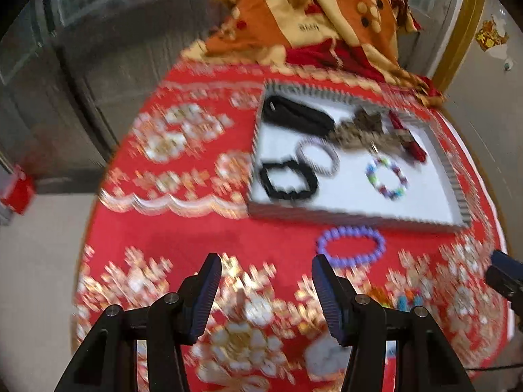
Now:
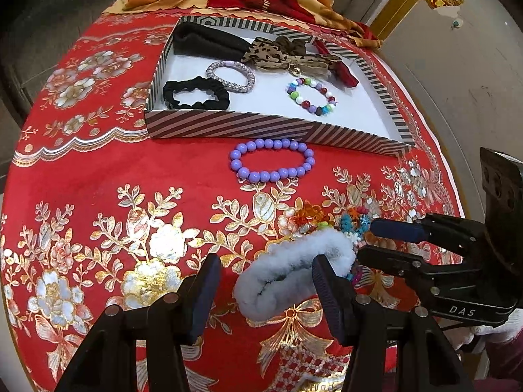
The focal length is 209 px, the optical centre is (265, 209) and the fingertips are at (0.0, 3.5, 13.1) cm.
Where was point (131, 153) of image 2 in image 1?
[229, 227]
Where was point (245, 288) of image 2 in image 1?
[314, 352]
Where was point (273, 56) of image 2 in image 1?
[354, 136]
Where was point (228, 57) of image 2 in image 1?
[313, 132]
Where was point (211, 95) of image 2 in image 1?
[302, 180]
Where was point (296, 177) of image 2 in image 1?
[368, 264]
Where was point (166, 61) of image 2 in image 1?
[259, 134]
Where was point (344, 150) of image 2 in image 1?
[410, 234]
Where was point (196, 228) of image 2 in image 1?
[283, 301]
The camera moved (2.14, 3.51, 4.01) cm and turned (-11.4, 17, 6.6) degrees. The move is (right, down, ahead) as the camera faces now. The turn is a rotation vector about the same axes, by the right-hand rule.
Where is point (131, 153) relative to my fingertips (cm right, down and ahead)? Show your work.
Same point in image 1: (229, 227)
Lens distortion: too large to triangulate
Estimated depth: about 15.3 cm
Right of the camera: about -11.9 cm
Down from the camera: about -5.0 cm
Offset = (right, down, depth) - fingertips = (-11.9, -5.0, 15.3) - (0.0, 3.5, 13.1) = (-11.9, -8.5, 2.2) cm
Is that point where the fingertips would close? no
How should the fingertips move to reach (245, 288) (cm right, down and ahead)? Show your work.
Same point in image 1: (314, 352)
Lens distortion: too large to triangulate
Estimated depth: about 11.7 cm
Right of the camera: about -1.2 cm
Down from the camera: about 4.7 cm
Offset = (right, down, depth) - fingertips = (-1.2, 4.7, 11.7) - (0.0, 3.5, 13.1) = (-1.2, 1.2, -1.4) cm
Is that point where the fingertips would close? yes
